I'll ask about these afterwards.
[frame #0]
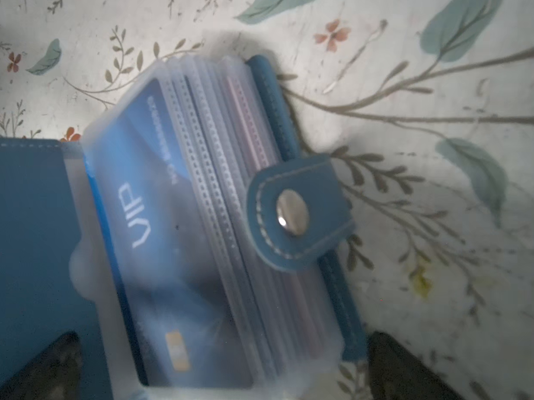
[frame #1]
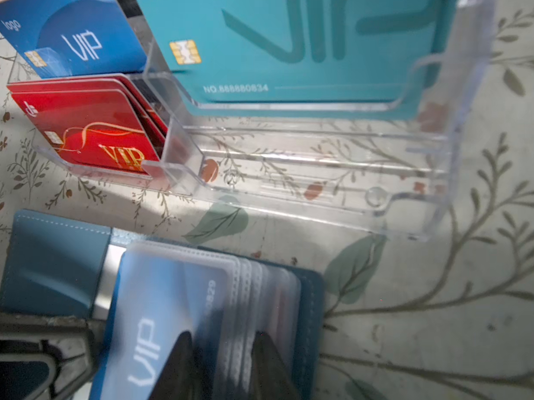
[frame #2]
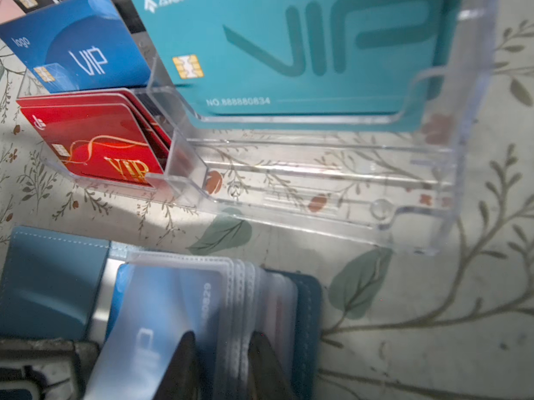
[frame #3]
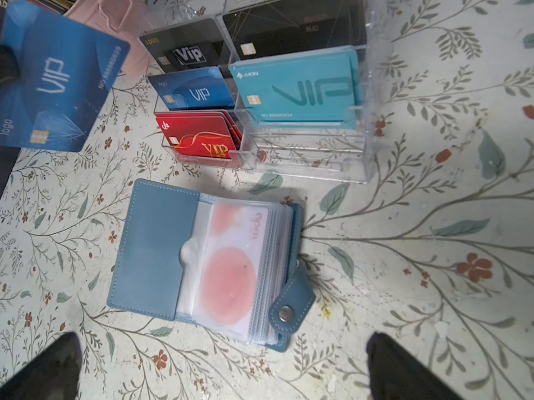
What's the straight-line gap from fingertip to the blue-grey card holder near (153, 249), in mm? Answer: 165 millimeters
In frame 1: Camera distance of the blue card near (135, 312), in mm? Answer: 113 millimeters
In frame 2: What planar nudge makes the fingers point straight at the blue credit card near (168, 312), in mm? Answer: 20 millimeters left, 0 millimeters up
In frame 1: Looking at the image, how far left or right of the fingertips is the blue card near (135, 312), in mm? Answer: 34 millimeters left
